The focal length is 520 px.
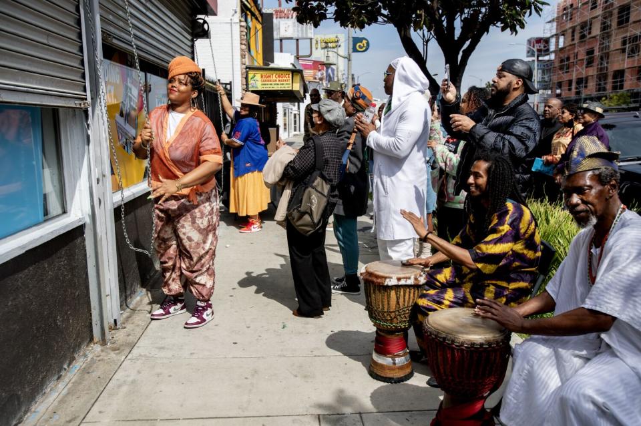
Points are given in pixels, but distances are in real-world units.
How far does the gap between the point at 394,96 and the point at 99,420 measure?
10.1ft

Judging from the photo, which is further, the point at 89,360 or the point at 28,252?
the point at 89,360

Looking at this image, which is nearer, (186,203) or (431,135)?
(186,203)

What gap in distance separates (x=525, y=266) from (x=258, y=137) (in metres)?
5.52

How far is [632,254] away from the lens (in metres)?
2.10

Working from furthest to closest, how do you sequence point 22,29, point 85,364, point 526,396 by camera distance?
point 85,364 > point 22,29 > point 526,396

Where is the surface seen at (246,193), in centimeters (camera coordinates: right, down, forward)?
(-115, -30, 803)

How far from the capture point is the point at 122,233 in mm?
4590

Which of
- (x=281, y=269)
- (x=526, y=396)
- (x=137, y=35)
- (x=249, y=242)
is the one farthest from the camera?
(x=249, y=242)

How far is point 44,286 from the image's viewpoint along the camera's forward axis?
3.14 meters

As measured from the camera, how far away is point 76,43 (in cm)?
350

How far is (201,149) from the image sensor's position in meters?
4.11

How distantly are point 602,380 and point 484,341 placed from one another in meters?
0.54

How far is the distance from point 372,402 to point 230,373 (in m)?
0.99

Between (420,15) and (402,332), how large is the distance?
6618mm

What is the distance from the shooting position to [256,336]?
4.19 metres

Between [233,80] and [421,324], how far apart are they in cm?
1590

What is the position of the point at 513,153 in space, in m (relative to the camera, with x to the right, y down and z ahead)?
(1.40, -0.43, 3.79)

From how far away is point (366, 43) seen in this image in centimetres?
4009

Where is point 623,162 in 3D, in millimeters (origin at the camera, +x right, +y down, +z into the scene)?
(4304, -715, 7402)

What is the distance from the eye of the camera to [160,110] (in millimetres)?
4172

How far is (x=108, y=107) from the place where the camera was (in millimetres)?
4473

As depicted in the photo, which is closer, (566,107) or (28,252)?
(28,252)
